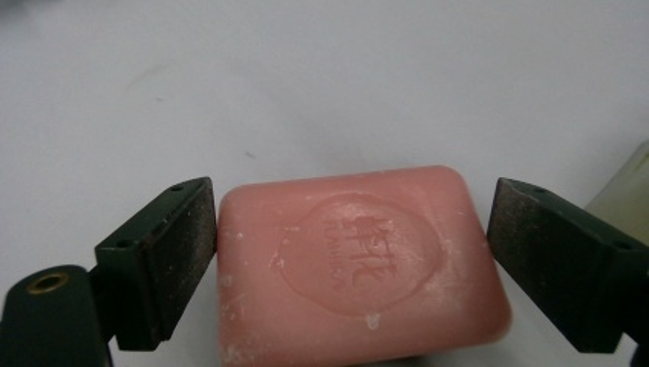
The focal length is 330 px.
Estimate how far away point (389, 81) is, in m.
0.160
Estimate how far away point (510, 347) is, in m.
0.105
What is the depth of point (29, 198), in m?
0.127
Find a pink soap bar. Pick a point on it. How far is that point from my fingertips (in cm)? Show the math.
Where the fingertips would meet: pixel (350, 202), depth ≈ 11.2 cm
Pink soap bar: pixel (358, 282), depth ≈ 7.4 cm
Forward = object depth − fingertip depth = 7.4 − 11.2 = -3.8 cm
Right of the fingertips ≈ -0.1 cm
Down from the fingertips ≈ 1.5 cm
Distance = √(forward² + right² + down²) = √((-3.8)² + (-0.1)² + 1.5²) = 4.1 cm
